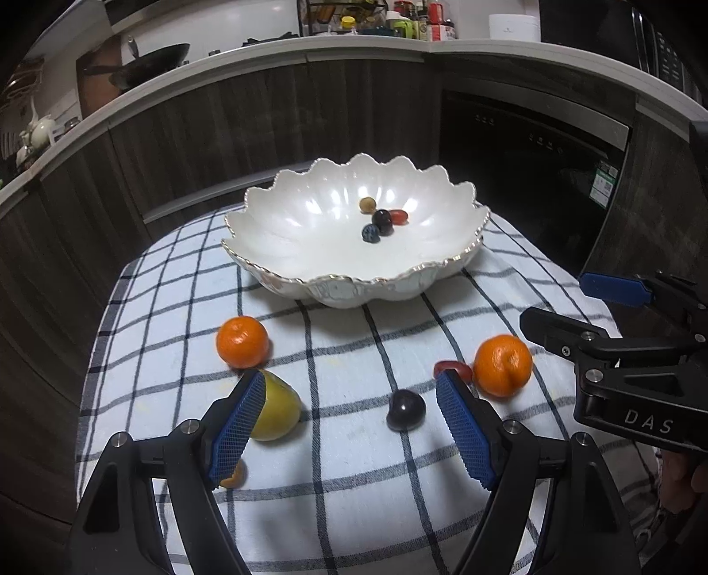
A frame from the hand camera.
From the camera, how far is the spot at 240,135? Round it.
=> Approx. 0.60 meters
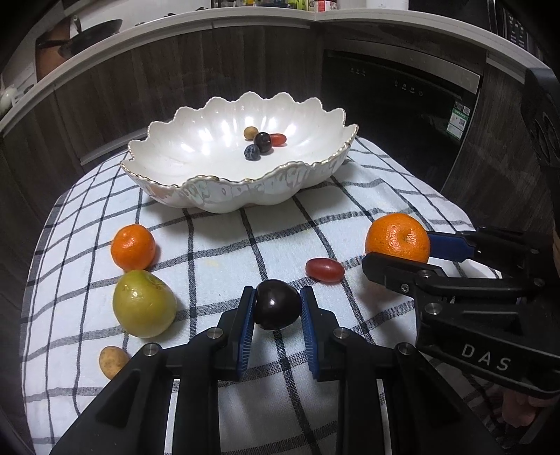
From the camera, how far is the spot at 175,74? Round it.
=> Approx. 0.49 meters
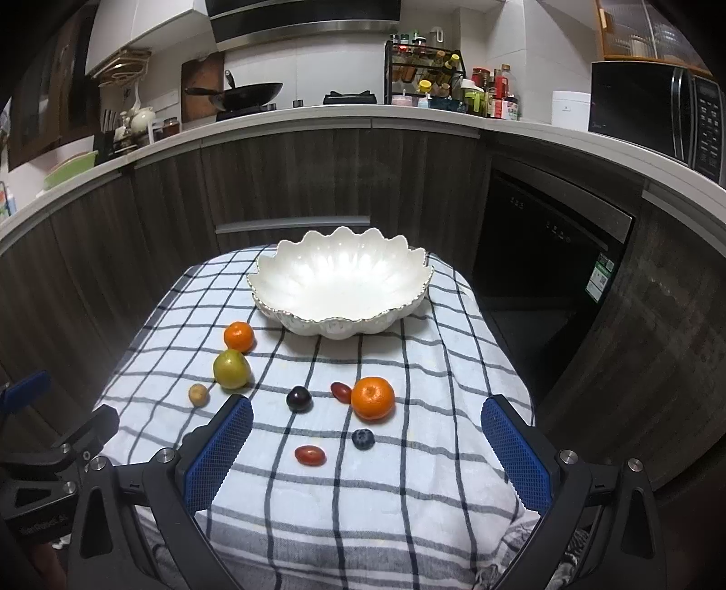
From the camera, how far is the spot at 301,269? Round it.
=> Approx. 0.50 meters
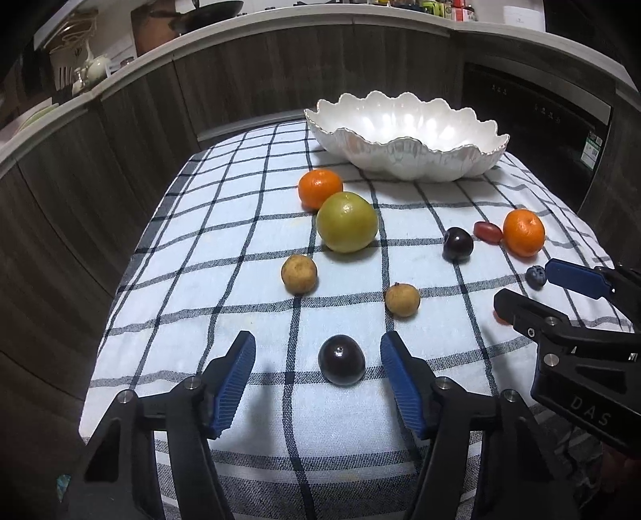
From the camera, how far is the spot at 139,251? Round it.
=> Approx. 0.23 meters
